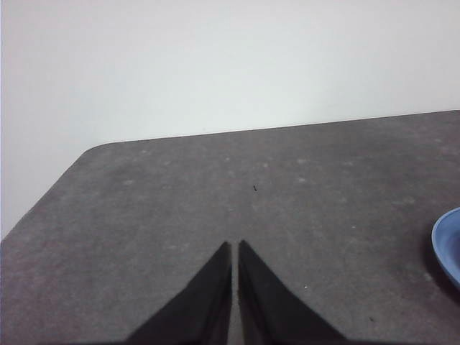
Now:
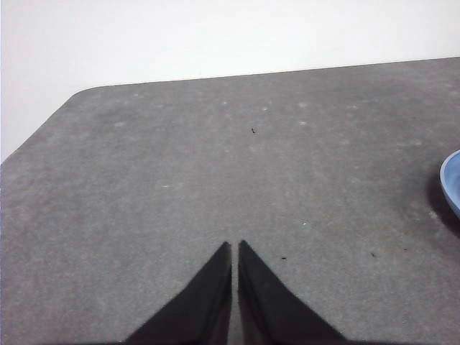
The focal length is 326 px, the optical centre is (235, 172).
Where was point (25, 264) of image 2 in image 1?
[39, 330]
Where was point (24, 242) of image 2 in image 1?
[37, 307]
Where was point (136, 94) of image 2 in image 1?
[144, 151]
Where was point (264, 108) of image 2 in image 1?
[265, 165]
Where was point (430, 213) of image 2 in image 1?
[425, 275]
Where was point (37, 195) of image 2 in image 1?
[50, 257]
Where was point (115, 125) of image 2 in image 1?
[124, 183]
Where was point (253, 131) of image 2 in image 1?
[255, 188]
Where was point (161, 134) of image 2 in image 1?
[168, 192]
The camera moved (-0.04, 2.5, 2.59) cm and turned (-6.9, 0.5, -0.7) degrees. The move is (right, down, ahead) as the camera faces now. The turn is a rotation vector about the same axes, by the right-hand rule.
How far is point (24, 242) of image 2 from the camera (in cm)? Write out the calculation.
Same point in image 1: (37, 307)
Lens distortion: small
Without the rotation = (37, 307) rotated by (6.9, -0.5, 0.7) degrees = (40, 261)
Parallax in y = 261 - 242 = 19 px
Pixels from centre = 261 - 172 = 89 px
Depth = (focal length · move down - pixels from centre · move ahead) / parallax = (326 · 2.5 - 89 · 2.59) / 19 = (815 - 230.51) / 19 = 584.49 / 19 = 30.8 cm
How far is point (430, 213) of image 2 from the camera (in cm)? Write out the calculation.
Same point in image 1: (425, 275)
Lens distortion: small
Without the rotation = (425, 275) rotated by (6.9, -0.5, 0.7) degrees = (415, 235)
Parallax in y = 235 - 213 = 22 px
Pixels from centre = 235 - 172 = 63 px
Depth = (focal length · move down - pixels from centre · move ahead) / parallax = (326 · 2.5 - 63 · 2.59) / 22 = (815 - 163.17) / 22 = 651.83 / 22 = 29.6 cm
